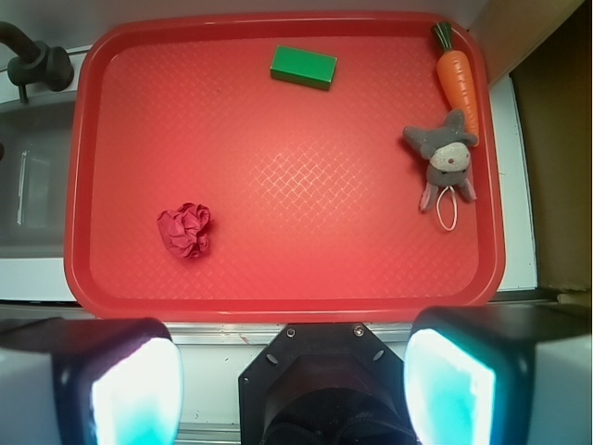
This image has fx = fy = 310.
Looking through the camera, the green block at (304, 67) is about 33.0 cm away.
The camera sees the red paper at (184, 230) at a depth of 30.2 cm.
The distance separating the grey plush mouse at (445, 159) and the orange-red tray at (296, 279) is roughly 18.6 cm.
The real-world distance between the red paper at (184, 230) and the green block at (304, 67) is approximately 21.7 cm.
Going straight from the point at (183, 230) to the point at (398, 111) covers 26.2 cm.
The toy carrot at (457, 77) sits 31.1 cm from the camera.
